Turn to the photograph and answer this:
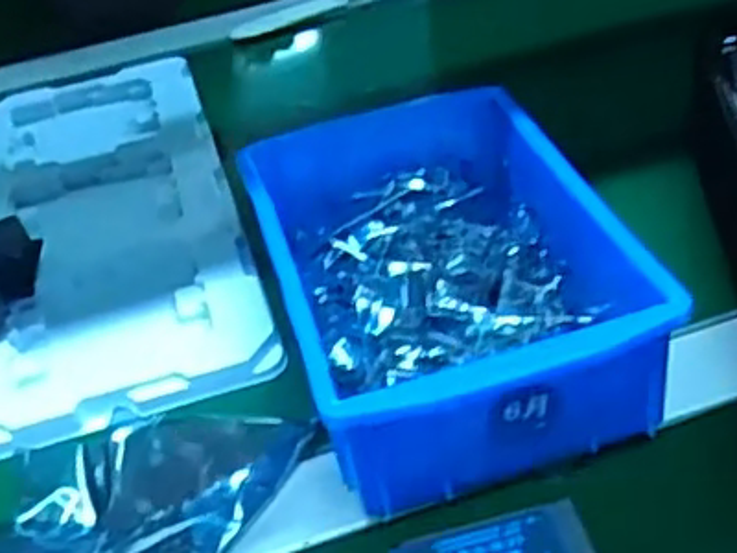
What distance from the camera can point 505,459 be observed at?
374mm

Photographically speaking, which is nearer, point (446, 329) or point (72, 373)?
point (446, 329)

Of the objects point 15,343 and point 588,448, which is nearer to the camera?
point 588,448

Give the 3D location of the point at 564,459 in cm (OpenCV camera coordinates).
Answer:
(7.3, 6.8, 38.4)

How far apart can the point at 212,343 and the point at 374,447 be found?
0.456 ft

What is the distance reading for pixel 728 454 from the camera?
0.38 m

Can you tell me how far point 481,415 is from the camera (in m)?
0.36

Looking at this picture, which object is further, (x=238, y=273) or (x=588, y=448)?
(x=238, y=273)

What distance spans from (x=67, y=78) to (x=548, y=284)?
0.41 metres

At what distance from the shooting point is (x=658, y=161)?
0.55m

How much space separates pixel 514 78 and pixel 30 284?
31.1 centimetres

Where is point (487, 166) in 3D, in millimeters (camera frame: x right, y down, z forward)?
(59, -54, 510)

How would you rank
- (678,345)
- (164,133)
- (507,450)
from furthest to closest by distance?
(164,133) → (678,345) → (507,450)

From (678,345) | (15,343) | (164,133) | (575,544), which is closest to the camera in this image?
(575,544)

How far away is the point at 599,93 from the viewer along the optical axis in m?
0.60

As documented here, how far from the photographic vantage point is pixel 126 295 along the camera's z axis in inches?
20.25

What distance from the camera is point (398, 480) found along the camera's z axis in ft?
1.20

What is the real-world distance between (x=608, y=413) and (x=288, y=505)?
12.4 cm

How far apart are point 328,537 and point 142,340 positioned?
0.505 ft

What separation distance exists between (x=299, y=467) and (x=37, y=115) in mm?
369

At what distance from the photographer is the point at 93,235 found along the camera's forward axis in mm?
556

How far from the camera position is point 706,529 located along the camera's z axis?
0.36 meters

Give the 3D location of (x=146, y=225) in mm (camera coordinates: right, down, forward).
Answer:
(-116, -27, 549)
